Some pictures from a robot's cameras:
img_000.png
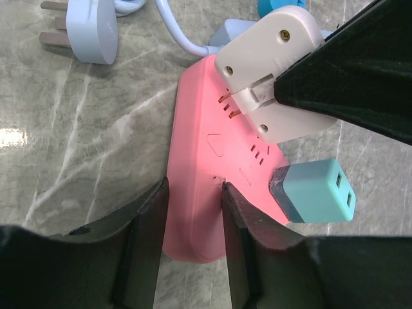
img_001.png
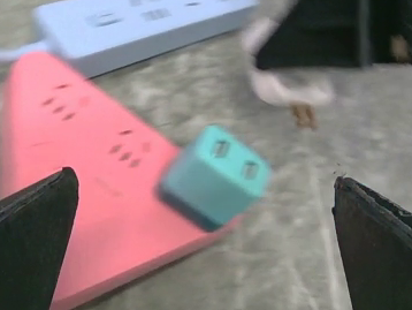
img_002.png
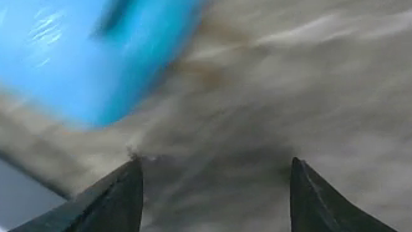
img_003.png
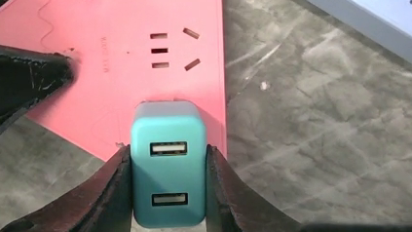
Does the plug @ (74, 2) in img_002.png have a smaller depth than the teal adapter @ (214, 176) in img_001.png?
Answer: yes
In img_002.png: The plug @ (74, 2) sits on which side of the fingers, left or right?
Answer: left
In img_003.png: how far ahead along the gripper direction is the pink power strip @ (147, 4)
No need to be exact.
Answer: 2 inches
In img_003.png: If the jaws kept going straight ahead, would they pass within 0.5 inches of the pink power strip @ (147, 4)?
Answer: no
